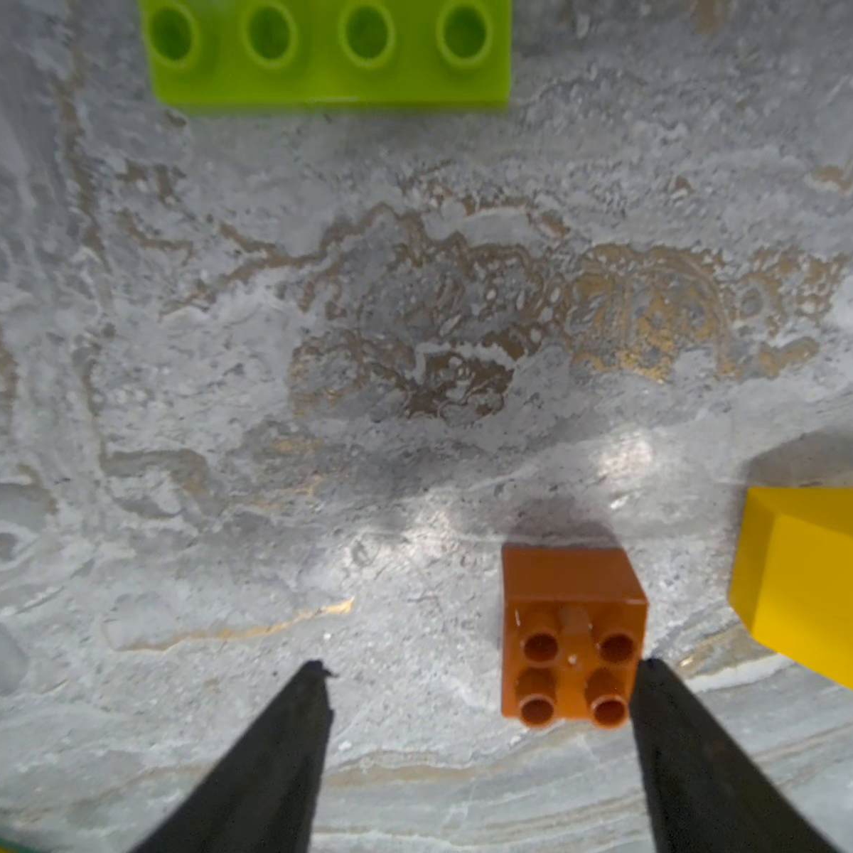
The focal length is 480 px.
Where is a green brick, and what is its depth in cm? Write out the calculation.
Position in the image: (235, 55)
Edge pixels: (147, 55), (510, 55)
Size in the image = 510 - 147 = 363 px
True size ≈ 6.2 cm
Distance from the camera = focal length · true size / size in the image = 480 · 6.2 / 363 = 8.2 cm
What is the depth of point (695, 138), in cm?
9.7
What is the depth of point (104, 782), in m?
0.14
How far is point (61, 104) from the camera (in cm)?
9.6
